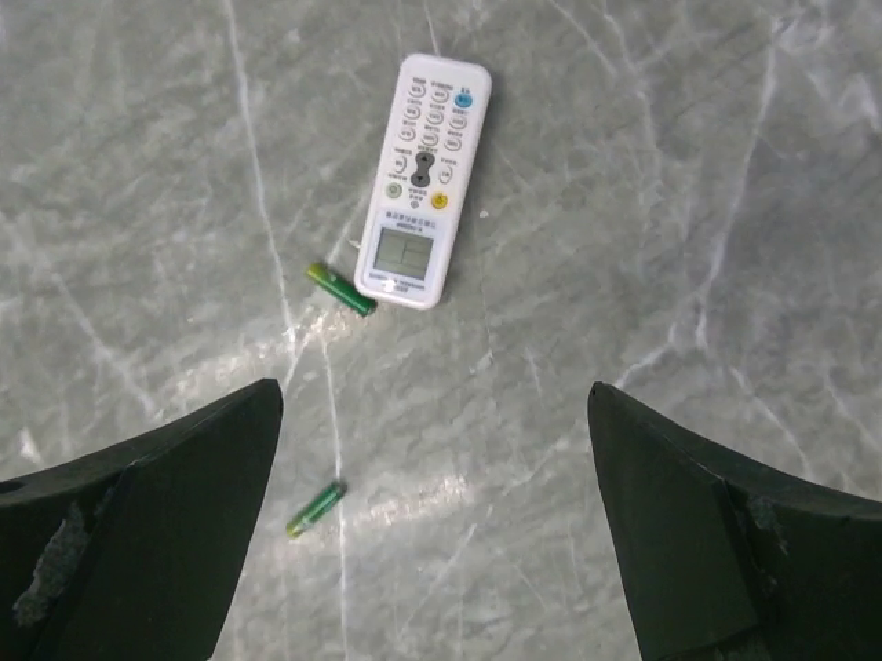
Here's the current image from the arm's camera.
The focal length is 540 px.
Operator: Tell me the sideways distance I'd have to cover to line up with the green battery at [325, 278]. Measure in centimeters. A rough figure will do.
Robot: To be in line with the green battery at [325, 278], the fingertips should slide 7 centimeters to the left.
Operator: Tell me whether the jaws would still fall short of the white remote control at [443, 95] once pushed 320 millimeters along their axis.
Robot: no
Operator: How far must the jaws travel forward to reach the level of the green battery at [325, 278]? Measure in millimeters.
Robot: The gripper's remaining advance to be level with the green battery at [325, 278] is 141 millimeters.
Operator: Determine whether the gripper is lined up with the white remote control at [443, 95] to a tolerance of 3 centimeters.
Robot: yes
